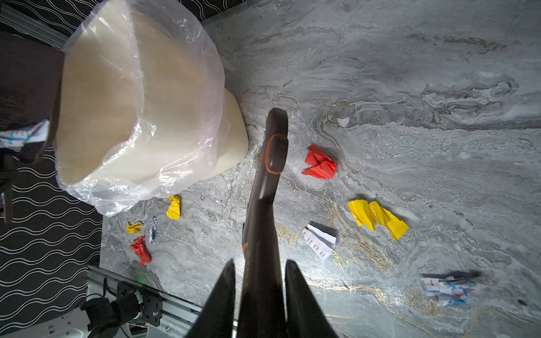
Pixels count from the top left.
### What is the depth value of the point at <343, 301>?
33.6 cm

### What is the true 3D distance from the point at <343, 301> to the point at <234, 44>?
58.3 cm

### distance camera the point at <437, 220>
29.0 cm

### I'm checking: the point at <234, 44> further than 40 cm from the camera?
yes

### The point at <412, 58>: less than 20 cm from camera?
no

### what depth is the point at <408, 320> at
29.5 cm

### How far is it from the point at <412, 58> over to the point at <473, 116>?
12.4 cm

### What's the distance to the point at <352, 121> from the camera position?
35.3 cm

